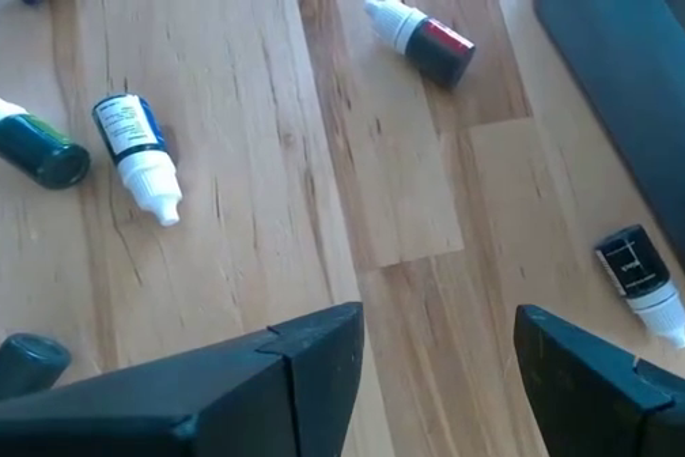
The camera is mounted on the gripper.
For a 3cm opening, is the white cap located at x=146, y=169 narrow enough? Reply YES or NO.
YES
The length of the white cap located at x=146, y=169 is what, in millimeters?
approximately 28mm
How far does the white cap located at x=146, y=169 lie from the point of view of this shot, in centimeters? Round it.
approximately 15cm
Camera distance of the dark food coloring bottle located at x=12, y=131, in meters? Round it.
approximately 0.15m
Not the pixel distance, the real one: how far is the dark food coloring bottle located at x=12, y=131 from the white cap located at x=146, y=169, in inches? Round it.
approximately 2in
